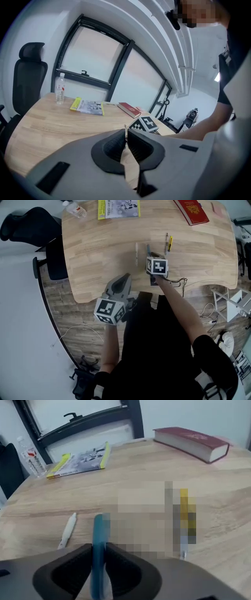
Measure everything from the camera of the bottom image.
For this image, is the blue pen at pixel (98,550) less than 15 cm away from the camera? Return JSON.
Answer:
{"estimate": true}
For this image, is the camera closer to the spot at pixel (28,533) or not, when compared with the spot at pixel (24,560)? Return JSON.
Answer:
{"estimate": false}
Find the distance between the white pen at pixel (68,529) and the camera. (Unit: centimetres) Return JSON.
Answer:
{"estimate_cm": 14.1}
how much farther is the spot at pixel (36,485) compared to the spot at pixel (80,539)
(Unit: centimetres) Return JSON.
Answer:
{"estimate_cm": 15.2}
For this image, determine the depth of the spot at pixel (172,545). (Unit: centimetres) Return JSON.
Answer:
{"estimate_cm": 12.6}
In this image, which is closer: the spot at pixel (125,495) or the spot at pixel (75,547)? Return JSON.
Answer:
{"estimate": "spot at pixel (75,547)"}
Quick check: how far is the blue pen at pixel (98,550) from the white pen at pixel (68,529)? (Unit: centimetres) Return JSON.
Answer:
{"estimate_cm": 7.9}
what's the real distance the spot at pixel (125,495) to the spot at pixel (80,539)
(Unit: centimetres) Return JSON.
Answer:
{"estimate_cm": 12.1}
